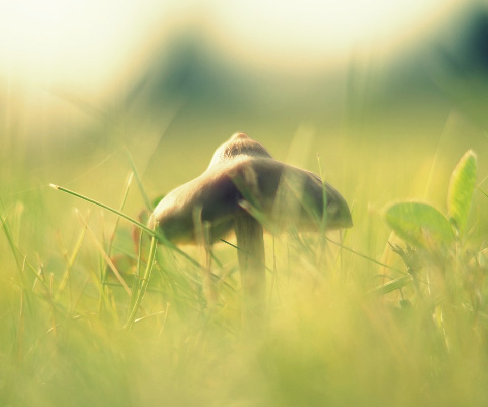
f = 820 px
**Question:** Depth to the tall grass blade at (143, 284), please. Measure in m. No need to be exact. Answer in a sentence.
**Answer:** From the lens, the tall grass blade at (143, 284) is about 0.17 metres away.

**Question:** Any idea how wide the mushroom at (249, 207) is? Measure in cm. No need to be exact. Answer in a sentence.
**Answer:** The width of the mushroom at (249, 207) is 5 centimetres.

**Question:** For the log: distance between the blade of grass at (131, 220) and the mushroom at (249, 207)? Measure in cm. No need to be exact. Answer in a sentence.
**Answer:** The estimated distance from the mushroom at (249, 207) to the blade of grass at (131, 220) is 3 centimetres.

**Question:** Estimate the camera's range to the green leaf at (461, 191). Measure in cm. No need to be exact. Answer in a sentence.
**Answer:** In camera coordinates, the green leaf at (461, 191) has a depth of 18 centimetres.

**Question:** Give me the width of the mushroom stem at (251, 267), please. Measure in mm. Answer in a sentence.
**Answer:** A grasp on the mushroom stem at (251, 267) requires a jaw opening of about 5 millimetres.

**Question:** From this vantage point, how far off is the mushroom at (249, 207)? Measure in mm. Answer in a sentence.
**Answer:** From where the picture was taken, the mushroom at (249, 207) is about 192 millimetres away.

